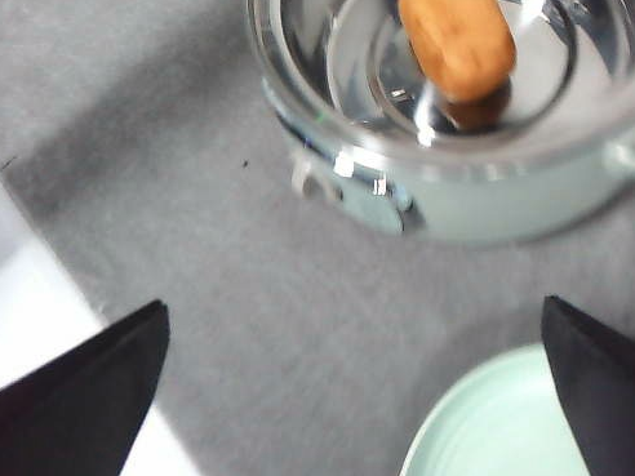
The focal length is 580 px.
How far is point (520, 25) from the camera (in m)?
0.407
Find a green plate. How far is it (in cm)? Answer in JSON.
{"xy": [496, 434], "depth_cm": 33.5}
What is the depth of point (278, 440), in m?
0.368
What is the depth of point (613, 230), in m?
0.368
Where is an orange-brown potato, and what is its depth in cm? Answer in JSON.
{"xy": [453, 21], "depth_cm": 33.1}
